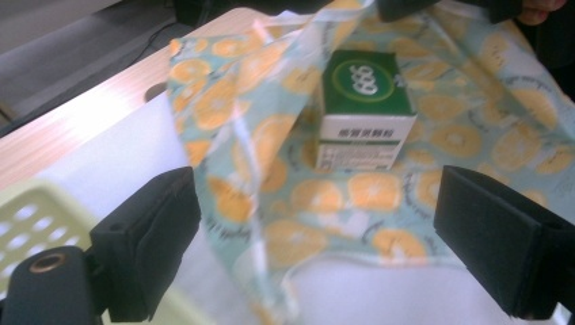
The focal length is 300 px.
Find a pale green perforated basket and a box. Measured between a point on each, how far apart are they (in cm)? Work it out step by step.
Pale green perforated basket: pixel (46, 221), depth ~ 19.4 cm
Box: pixel (368, 113), depth ~ 23.2 cm
Offset across the image ~ 23.7 cm
Depth offset = 23.2 - 19.4 = 3.8 cm
Straight-line distance = sqrt(offset across the image**2 + depth offset**2) = sqrt(23.7**2 + 3.8**2) = 24.0 cm
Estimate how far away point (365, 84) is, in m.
0.248
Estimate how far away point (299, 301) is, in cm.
22.2
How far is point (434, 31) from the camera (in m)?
0.234
